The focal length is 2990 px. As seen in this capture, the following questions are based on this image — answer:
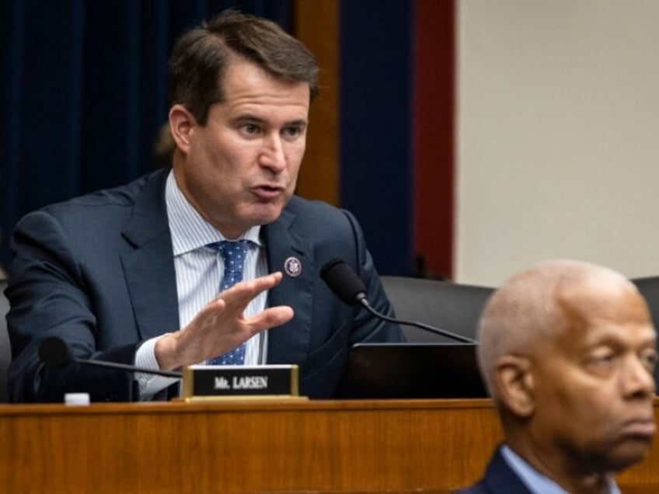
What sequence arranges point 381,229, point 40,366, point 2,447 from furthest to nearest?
point 381,229 > point 40,366 > point 2,447

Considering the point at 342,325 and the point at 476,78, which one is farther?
the point at 476,78

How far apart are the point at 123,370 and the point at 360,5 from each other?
4939mm

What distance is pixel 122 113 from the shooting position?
873 centimetres

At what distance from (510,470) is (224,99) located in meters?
3.05

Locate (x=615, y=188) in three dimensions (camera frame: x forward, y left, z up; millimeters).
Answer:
(10035, -959, 197)

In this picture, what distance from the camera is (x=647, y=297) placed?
288 inches

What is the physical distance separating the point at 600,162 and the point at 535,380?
6.97 meters

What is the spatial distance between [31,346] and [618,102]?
15.8 ft

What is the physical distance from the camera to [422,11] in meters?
9.85

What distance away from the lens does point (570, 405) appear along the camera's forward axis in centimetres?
307

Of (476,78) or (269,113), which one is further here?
(476,78)

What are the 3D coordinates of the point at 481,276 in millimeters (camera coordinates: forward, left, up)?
(10021, -509, -98)

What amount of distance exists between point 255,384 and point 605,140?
5.72m

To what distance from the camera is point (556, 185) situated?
998 cm

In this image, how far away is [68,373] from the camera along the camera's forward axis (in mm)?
5289

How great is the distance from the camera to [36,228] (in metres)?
5.97

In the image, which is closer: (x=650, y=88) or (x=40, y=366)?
(x=40, y=366)

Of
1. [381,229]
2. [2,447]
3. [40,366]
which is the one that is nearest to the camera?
[2,447]

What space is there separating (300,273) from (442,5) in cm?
382

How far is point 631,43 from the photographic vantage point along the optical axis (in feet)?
33.0

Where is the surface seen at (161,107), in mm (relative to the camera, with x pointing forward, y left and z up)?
(8870, 499, 414)

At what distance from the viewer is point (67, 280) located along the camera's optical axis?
5.86m
